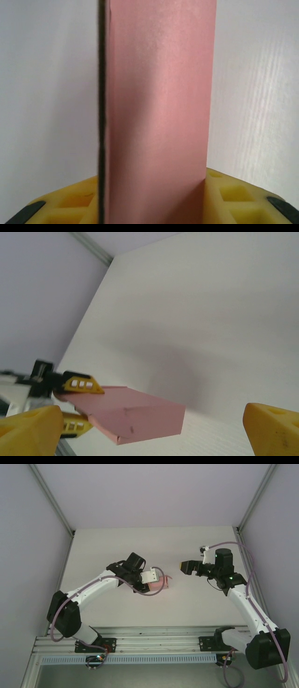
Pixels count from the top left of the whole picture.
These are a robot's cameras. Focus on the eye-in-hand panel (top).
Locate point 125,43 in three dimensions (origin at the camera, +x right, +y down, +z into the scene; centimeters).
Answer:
(-0.8, -2.3, 6.2)

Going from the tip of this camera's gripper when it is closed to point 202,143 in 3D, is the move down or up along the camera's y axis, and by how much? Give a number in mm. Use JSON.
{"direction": "up", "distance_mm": 23}

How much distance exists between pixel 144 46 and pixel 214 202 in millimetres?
58

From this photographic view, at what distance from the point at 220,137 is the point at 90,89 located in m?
0.17

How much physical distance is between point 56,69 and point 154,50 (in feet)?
0.72

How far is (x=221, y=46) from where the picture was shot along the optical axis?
0.708 feet

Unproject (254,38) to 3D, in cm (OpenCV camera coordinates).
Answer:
(12.4, -8.6, 21.1)

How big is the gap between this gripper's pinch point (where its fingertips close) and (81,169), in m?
0.16

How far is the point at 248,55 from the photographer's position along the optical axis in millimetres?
211

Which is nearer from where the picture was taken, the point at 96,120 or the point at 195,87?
the point at 195,87

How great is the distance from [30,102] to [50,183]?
0.11m

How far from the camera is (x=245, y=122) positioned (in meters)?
0.21

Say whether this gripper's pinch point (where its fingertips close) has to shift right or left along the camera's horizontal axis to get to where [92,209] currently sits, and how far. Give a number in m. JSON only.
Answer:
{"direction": "left", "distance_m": 0.020}

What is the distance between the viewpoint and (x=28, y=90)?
0.803 ft

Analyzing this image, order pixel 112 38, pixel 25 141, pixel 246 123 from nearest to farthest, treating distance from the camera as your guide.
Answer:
pixel 112 38, pixel 246 123, pixel 25 141

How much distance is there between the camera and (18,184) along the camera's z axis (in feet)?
0.78

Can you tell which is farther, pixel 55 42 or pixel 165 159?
pixel 55 42

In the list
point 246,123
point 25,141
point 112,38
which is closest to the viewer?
point 112,38

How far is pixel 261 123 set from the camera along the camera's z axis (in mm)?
204

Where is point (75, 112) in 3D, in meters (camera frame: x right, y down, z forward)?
(-0.093, 0.000, 0.234)

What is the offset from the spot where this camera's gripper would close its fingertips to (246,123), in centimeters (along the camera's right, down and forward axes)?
(10.9, -2.2, 11.3)

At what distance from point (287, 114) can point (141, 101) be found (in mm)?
209

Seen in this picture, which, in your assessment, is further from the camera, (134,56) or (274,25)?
(274,25)

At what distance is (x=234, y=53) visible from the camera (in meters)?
0.21

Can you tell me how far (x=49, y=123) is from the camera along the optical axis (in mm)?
237

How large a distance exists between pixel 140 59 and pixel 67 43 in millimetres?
220

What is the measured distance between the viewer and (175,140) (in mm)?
68
